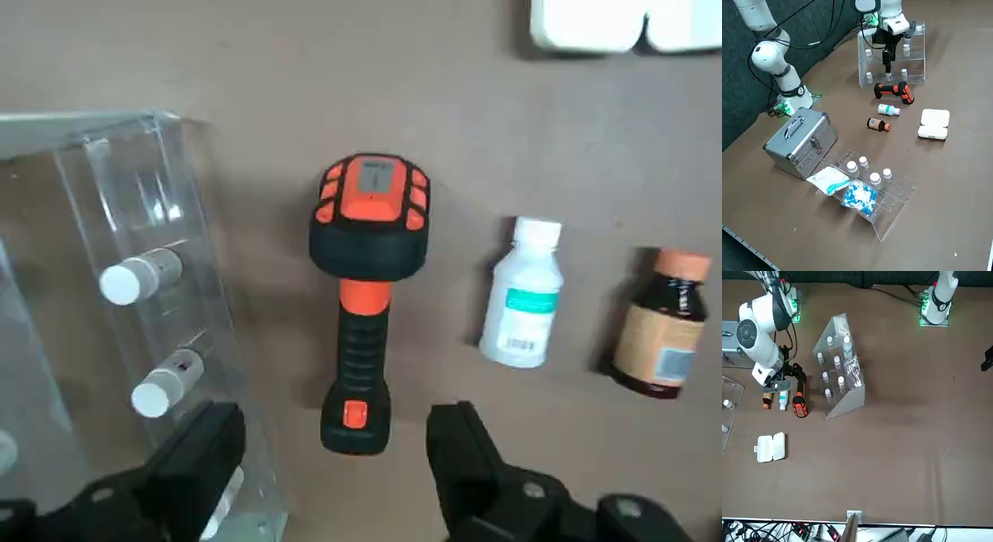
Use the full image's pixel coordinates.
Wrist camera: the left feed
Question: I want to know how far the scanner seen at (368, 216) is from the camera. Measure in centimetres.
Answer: Roughly 24.1 cm.

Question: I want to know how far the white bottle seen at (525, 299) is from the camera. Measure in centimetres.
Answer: Roughly 28.5 cm.

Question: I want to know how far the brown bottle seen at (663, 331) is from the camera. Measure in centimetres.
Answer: Roughly 28.6 cm.

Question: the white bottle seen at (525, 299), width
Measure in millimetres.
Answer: I'd put it at 41 mm.

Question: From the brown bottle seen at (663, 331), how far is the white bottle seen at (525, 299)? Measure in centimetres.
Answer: About 9.6 cm, straight-line.

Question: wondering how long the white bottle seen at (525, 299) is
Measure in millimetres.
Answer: 99 mm end to end.

